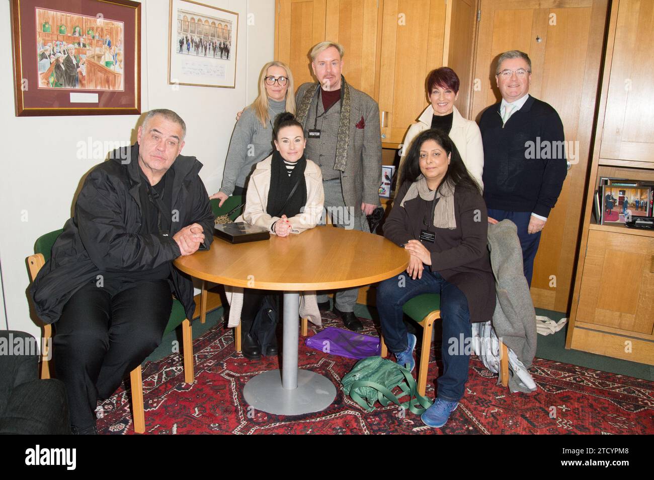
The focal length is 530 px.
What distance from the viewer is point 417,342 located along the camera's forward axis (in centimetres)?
334

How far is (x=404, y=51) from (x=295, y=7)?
36.3 inches

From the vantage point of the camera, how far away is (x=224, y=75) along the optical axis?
3.60 m

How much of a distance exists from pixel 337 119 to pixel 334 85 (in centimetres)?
22

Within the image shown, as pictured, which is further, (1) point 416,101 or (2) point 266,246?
(1) point 416,101

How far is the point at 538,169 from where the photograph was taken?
310 cm

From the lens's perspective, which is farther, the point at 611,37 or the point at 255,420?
the point at 611,37

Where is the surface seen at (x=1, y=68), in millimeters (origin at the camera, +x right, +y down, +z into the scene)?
(-1368, -718, 2232)

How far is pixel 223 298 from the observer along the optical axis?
3.80 meters

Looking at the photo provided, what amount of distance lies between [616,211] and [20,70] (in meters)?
3.29

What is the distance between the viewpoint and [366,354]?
3.11 metres

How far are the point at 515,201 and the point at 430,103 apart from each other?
0.87 metres

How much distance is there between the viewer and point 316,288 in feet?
6.63

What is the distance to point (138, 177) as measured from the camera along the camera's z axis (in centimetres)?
234

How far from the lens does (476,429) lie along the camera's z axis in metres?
2.46

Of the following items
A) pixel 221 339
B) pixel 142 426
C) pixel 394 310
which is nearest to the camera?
pixel 142 426

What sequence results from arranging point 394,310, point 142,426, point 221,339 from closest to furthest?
point 142,426 → point 394,310 → point 221,339

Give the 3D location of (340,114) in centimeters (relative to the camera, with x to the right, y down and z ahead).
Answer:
(9, -78, 328)

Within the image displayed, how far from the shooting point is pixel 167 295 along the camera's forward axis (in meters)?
2.44

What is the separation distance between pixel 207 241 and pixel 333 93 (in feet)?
4.64

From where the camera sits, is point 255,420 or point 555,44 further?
point 555,44

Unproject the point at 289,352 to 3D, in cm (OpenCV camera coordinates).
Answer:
(-18, 55, 259)

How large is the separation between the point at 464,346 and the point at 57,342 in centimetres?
176
